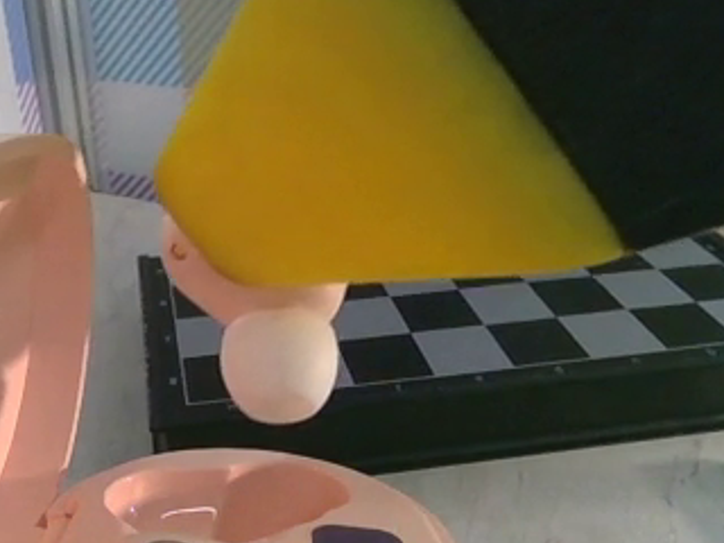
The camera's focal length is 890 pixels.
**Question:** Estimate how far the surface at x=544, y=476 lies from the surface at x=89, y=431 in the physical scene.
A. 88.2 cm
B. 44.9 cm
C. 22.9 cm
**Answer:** C.

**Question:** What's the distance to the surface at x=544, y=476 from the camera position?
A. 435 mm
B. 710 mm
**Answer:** A.

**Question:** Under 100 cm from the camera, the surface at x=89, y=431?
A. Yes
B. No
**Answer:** A.

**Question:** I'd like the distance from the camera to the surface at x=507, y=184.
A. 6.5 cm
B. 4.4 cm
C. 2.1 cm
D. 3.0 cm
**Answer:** A.

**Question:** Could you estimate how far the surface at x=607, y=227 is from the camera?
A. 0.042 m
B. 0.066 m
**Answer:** B.

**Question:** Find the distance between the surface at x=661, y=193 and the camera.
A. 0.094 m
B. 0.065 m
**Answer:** B.

